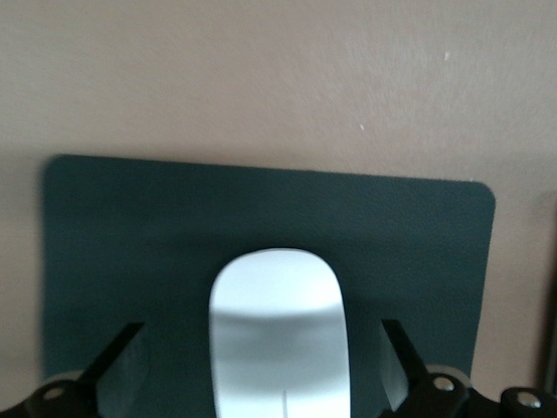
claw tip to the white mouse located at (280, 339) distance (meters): 0.010
